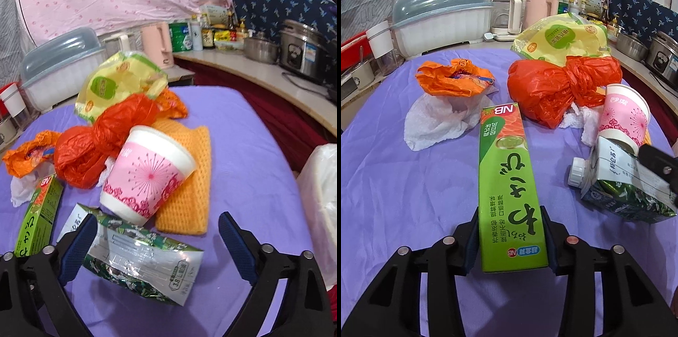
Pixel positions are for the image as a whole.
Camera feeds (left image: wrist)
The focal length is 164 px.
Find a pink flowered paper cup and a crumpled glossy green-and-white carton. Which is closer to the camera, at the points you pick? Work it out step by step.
Pink flowered paper cup: pixel (147, 175), depth: about 14.2 cm
Crumpled glossy green-and-white carton: pixel (141, 263), depth: about 10.4 cm
Comparison: 10.4 < 14.2
Answer: crumpled glossy green-and-white carton
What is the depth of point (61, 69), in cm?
45.4
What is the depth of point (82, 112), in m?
0.248
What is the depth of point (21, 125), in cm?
48.1
